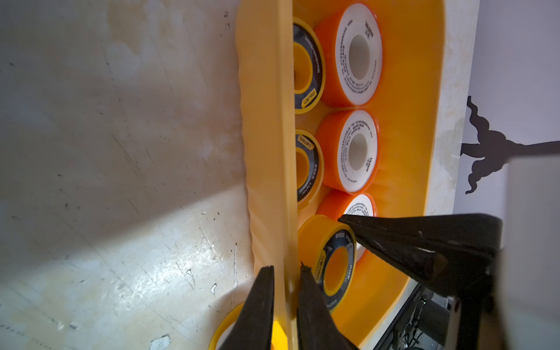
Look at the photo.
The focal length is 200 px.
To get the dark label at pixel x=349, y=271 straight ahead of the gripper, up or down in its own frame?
The gripper should go down.

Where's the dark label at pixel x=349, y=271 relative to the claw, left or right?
Hmm, right.

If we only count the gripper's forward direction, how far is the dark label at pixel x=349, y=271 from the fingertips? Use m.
Around 0.030 m forward.

